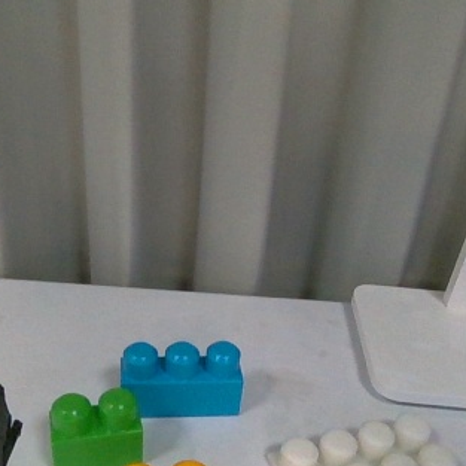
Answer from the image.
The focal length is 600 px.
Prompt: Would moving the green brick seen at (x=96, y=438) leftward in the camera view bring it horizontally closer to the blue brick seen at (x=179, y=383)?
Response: no

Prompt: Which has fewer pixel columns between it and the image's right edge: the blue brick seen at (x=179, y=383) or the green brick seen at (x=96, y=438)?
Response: the blue brick

